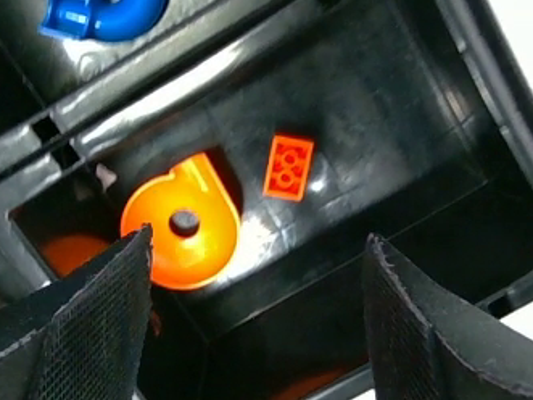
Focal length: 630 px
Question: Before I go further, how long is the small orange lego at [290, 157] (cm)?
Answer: Approximately 2.5 centimeters

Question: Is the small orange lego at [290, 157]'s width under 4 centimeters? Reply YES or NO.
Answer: YES

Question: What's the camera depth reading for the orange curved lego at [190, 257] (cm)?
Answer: Approximately 25.4 centimeters

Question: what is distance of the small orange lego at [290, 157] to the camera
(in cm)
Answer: Approximately 25.5 centimeters

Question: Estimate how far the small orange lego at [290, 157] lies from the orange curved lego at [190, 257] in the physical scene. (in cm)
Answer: Approximately 5.7 centimeters

